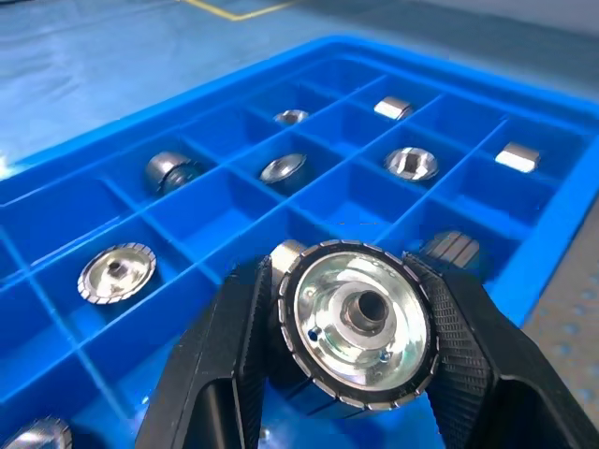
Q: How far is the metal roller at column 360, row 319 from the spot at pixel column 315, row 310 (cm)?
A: 1.0 centimeters
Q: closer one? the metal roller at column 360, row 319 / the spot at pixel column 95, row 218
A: the metal roller at column 360, row 319
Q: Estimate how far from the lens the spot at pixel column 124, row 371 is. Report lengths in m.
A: 0.161 meters
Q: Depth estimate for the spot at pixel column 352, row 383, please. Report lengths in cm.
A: 7.0 centimeters
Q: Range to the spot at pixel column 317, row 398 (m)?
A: 0.072 meters
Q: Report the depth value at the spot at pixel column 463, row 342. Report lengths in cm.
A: 6.7 centimeters
